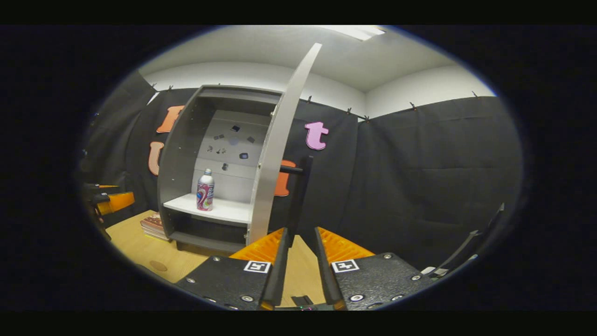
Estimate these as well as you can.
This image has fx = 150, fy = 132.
> Ranking the surface at (383, 224) and the surface at (347, 90) by distance from the camera, which comes out farther?
the surface at (347, 90)
> What distance separates the surface at (306, 247) from the surface at (422, 147)?
97.8 centimeters
> Which one is more distant from the lens: the bottle near (205, 190) or the surface at (254, 62)?
the surface at (254, 62)
> Does the gap between the lens and the surface at (233, 119) exceed 30 centimeters?
yes
> Could you tell me how far apart the bottle near (205, 190) and the surface at (383, 224) really are?
97.4 centimeters
